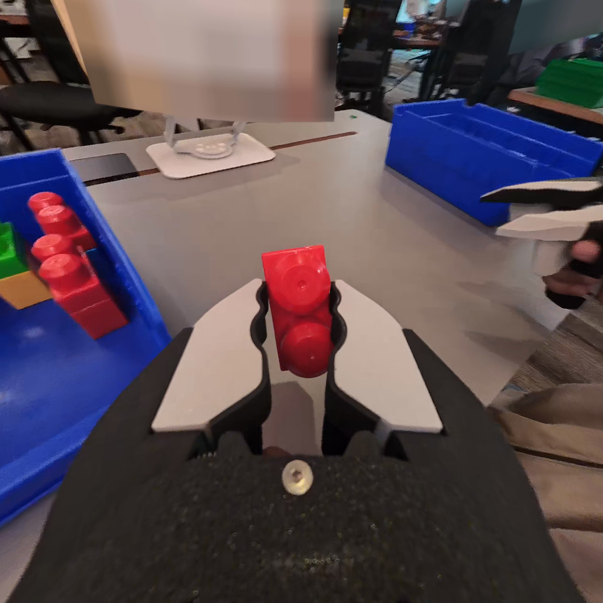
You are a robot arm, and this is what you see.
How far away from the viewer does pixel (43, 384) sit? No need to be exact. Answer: 21 centimeters
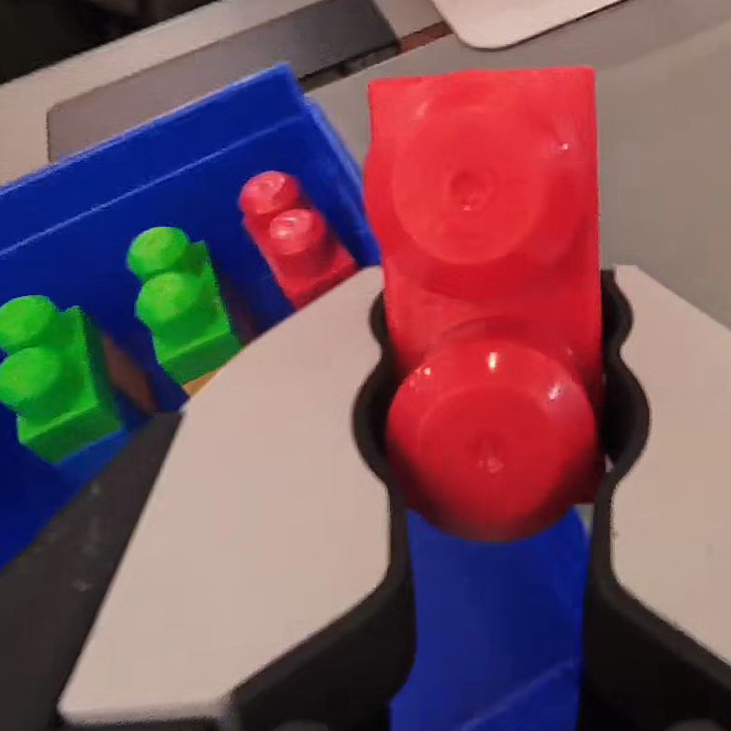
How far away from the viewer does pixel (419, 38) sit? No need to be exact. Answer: 53 centimeters
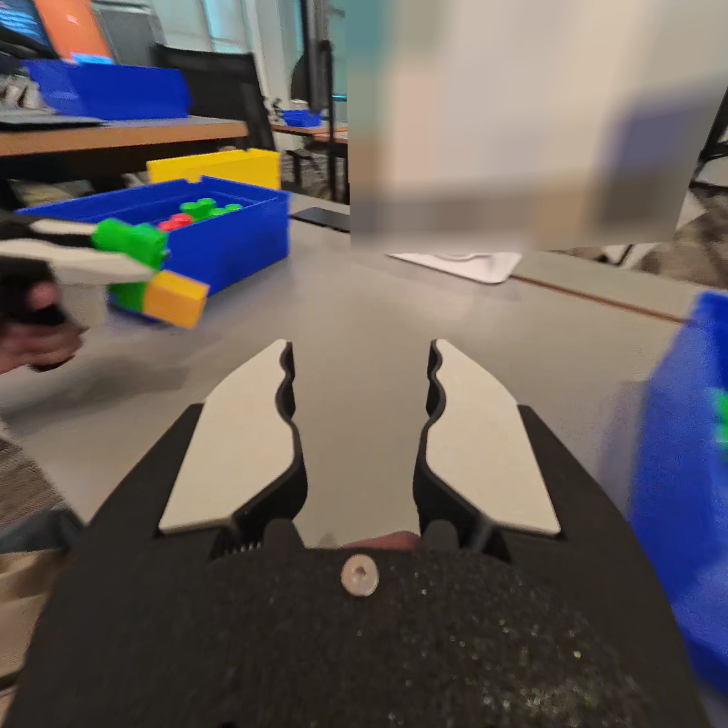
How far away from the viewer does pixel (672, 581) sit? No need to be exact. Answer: 14 centimeters
